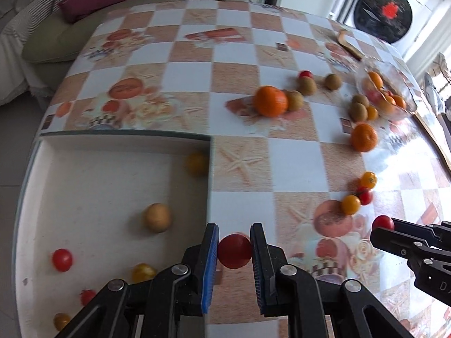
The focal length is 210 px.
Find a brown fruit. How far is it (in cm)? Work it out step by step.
Location: (157, 217)
Edge pixels: (153, 203), (159, 233)
Span in pixels = √((159 − 153)² + (233 − 203)²) = 31 px
Real span ≈ 2.5 cm
Depth = focal length × real span / span in pixels = 210 × 2.5 / 31 = 16.9 cm
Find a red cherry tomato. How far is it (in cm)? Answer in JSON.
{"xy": [234, 250], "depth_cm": 11.4}
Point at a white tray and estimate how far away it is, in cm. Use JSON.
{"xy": [96, 178], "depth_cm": 18.5}
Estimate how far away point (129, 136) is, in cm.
18.2
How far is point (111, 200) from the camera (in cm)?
17.9
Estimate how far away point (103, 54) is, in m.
0.263
